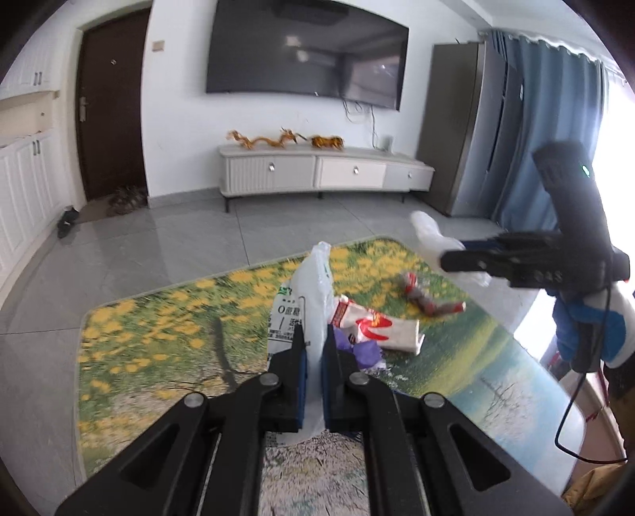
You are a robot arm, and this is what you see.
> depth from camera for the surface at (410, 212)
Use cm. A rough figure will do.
190cm.
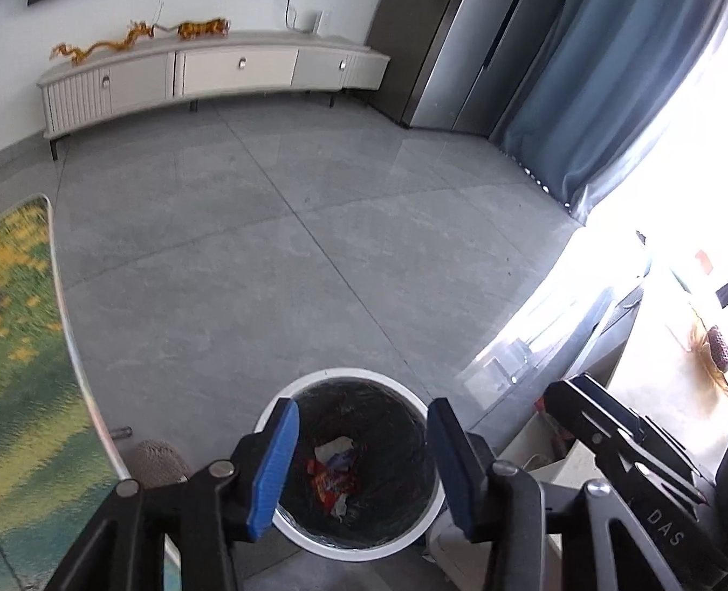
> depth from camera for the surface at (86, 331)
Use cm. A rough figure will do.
57cm.
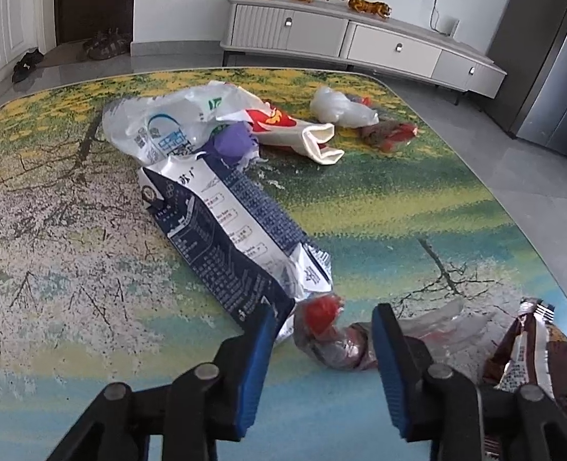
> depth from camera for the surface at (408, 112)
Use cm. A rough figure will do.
37cm.
